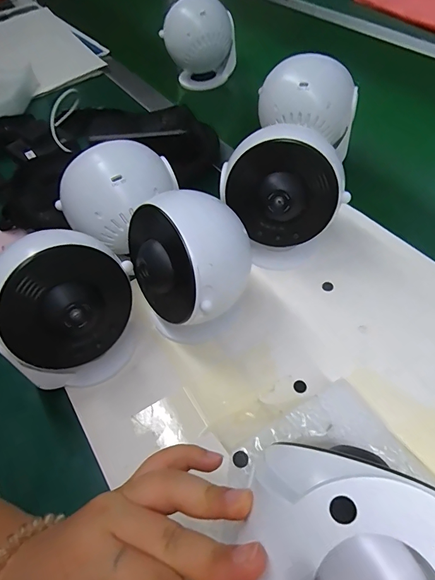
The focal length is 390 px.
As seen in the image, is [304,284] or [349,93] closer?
[304,284]

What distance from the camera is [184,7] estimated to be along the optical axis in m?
0.562

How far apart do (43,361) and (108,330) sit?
0.173 ft

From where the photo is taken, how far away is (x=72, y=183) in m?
0.349

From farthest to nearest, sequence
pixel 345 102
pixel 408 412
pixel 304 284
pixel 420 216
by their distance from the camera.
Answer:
pixel 420 216
pixel 345 102
pixel 304 284
pixel 408 412

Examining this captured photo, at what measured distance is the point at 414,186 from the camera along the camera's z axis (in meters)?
1.143

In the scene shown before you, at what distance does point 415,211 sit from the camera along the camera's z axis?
3.894 ft

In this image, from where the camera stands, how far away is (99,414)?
1.033 ft

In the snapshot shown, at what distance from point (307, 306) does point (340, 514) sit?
9.06 inches

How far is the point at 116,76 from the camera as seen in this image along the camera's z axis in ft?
2.340

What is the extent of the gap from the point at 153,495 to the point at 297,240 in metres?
0.250

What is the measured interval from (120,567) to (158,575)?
0.015m

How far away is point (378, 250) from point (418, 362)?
119 millimetres

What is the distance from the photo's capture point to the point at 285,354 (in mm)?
333

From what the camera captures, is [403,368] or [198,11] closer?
[403,368]

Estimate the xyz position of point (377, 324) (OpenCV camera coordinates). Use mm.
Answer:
(141, 31, 343)

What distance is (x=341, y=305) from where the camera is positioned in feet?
1.185

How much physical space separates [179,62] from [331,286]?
19.15 inches

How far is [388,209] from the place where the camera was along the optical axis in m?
1.190

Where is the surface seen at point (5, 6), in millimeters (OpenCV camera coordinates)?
(-568, -761, 1034)

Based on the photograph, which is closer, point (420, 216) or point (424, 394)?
point (424, 394)

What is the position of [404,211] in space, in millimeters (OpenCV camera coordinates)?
(572, -242, 1195)

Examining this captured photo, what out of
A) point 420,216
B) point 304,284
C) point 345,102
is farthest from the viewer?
point 420,216
